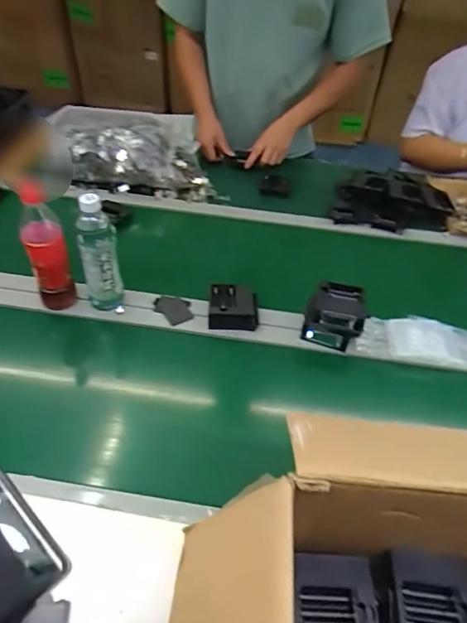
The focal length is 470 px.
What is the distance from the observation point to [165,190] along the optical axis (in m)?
1.175

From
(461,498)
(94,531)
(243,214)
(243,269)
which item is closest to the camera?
(461,498)

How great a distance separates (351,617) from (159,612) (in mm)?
218

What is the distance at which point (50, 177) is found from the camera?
1.242m

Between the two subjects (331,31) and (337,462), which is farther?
(331,31)

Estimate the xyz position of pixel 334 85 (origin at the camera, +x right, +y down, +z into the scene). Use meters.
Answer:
(0.264, -0.593, 1.231)

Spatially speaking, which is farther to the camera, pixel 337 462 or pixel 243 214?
pixel 243 214

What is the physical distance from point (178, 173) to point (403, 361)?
70.2 cm

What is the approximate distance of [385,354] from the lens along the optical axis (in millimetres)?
820

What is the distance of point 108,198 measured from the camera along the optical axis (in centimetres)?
118.1

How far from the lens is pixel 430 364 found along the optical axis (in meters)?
0.806

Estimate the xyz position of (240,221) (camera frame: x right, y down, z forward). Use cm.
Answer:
(1.7, -21.6, 112.5)

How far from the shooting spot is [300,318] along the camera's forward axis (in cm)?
87.1

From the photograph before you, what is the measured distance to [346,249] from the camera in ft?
3.815

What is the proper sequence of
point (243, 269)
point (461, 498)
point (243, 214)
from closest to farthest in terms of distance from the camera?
point (461, 498) → point (243, 214) → point (243, 269)

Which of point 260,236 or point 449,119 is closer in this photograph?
point 260,236

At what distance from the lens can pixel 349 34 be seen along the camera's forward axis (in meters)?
1.220

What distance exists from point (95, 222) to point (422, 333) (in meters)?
0.599

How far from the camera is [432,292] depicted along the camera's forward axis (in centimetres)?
119.2

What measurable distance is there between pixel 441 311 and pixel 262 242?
1.642 ft

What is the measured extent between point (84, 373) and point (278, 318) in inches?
21.60

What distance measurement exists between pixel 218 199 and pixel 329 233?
287mm

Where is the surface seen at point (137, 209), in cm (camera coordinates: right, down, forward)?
(-23.8, -25.3, 115.7)
